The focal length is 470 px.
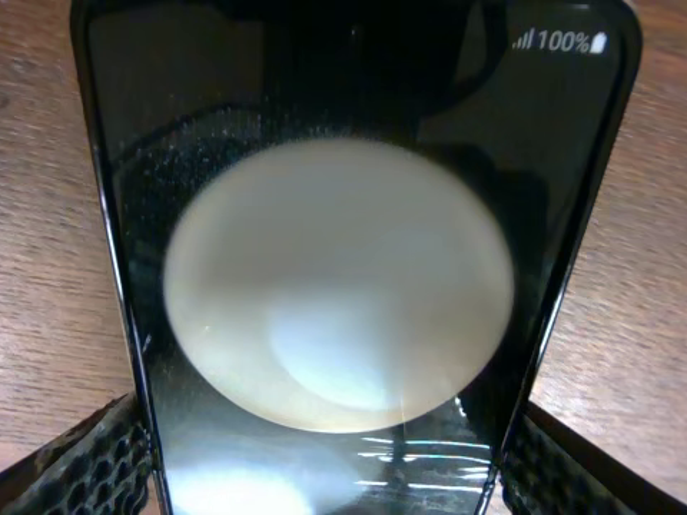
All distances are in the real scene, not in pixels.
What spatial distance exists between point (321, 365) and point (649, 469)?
0.143 m

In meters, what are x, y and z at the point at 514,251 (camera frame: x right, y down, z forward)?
(0.027, -0.001, 0.074)

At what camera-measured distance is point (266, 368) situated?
0.081 meters

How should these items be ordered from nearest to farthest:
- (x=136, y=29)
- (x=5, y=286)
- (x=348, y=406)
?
(x=136, y=29)
(x=348, y=406)
(x=5, y=286)

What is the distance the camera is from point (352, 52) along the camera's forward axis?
61 mm

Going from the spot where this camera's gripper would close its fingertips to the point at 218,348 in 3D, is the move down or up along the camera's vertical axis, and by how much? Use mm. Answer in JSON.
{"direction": "up", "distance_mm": 18}

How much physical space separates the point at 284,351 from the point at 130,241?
0.031 metres

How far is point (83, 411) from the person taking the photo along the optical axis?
13.7 cm

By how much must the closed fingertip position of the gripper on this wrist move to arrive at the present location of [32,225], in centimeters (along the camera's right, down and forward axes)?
(-7.4, -4.2, 1.7)

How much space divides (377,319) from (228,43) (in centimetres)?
4.7

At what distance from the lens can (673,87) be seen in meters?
0.107

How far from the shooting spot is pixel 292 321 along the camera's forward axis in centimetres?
7.7

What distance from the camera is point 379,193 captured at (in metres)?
0.069

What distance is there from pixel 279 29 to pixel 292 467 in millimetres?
79

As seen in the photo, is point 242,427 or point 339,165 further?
point 242,427

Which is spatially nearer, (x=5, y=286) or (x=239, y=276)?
(x=239, y=276)

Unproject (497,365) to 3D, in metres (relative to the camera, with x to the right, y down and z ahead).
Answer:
(0.027, 0.019, 0.082)

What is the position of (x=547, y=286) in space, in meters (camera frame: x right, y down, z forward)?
(0.033, 0.005, 0.077)

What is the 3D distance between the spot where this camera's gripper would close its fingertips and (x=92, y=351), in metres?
0.076

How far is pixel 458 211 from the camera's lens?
70mm

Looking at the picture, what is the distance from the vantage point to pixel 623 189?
0.381 ft

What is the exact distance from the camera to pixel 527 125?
0.215 ft

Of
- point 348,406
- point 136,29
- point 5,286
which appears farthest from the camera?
point 5,286

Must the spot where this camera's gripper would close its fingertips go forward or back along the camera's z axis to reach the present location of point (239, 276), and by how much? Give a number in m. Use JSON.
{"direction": "back", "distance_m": 0.021}

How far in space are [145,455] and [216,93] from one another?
0.230 ft

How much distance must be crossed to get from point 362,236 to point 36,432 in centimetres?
13.2

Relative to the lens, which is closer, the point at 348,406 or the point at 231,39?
the point at 231,39
